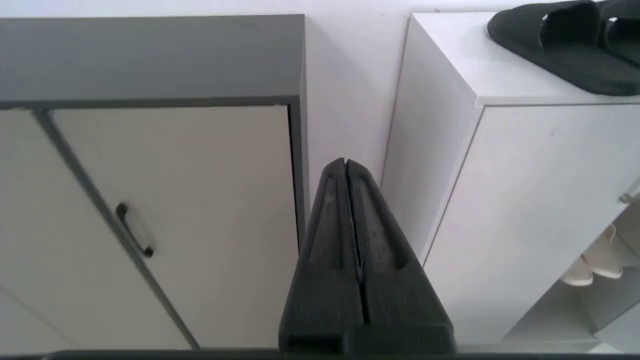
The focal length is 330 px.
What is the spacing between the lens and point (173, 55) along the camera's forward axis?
0.439 metres

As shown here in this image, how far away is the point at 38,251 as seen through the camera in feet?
1.677

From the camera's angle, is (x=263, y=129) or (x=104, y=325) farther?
(x=104, y=325)

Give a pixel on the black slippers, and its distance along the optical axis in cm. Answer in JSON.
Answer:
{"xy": [570, 40], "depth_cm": 41.2}

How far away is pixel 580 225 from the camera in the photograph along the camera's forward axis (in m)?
0.510

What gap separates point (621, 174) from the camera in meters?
0.433

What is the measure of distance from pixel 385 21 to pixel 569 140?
1.151ft

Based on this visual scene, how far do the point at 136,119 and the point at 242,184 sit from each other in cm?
14.2

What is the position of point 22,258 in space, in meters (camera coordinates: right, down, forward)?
(-0.474, 0.118, 0.521)

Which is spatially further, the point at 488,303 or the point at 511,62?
the point at 488,303

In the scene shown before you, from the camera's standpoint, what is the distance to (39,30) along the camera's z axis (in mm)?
512

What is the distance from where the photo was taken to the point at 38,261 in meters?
0.528

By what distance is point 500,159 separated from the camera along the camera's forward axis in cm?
41.7

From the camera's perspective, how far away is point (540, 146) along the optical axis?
40.3cm

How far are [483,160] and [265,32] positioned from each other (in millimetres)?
364

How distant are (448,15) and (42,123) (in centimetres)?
60.3

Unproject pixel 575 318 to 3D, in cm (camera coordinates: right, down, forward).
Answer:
(67.4, 35.0, 85.0)

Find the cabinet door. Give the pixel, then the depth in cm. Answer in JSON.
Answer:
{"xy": [190, 209], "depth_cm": 45.9}

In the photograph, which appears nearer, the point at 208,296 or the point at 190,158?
the point at 190,158
